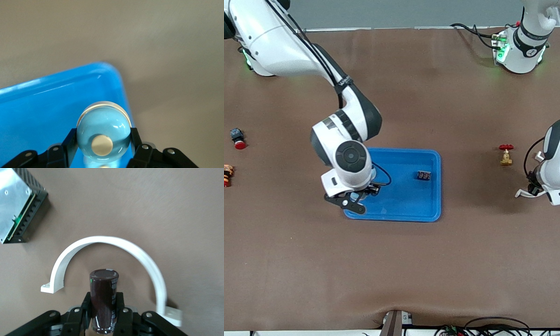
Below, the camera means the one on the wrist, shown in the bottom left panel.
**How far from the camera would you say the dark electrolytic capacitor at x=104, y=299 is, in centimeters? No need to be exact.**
The depth is 13 centimeters.

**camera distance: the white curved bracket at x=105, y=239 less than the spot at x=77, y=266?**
yes

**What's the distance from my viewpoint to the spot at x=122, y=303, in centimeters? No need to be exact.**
About 13 centimeters from the camera.

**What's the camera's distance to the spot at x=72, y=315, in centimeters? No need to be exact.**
Estimated at 11 centimeters.

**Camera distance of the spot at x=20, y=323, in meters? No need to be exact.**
I'd estimate 0.27 meters.

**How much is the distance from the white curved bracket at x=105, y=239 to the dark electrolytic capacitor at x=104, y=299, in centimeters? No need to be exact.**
It's about 7 centimeters.

